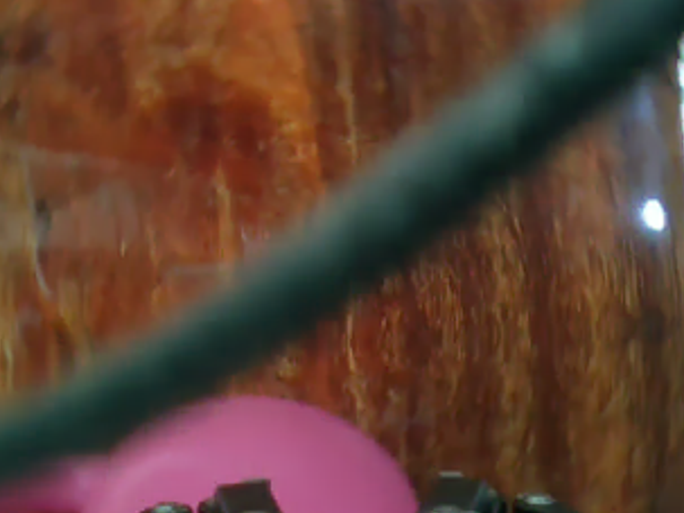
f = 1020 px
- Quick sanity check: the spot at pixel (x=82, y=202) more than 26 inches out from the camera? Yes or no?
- no
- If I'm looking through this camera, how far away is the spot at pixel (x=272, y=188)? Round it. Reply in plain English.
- Depth: 21 inches.
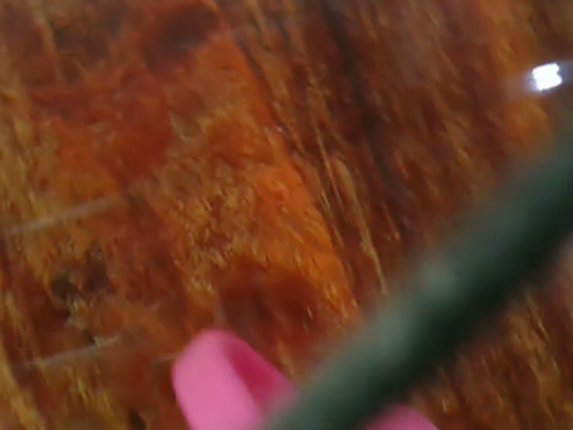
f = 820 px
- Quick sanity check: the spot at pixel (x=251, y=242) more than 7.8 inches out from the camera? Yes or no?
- yes
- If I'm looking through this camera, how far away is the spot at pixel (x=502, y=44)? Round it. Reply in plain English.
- Depth: 20 inches.
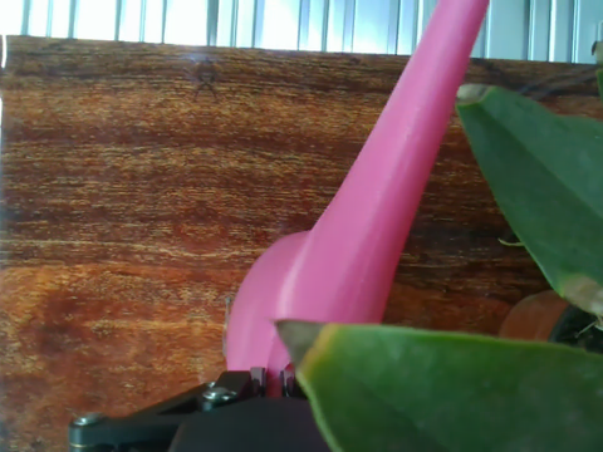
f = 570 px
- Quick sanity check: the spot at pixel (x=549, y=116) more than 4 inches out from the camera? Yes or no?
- yes
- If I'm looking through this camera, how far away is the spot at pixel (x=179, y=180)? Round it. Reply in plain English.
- Depth: 19 inches.
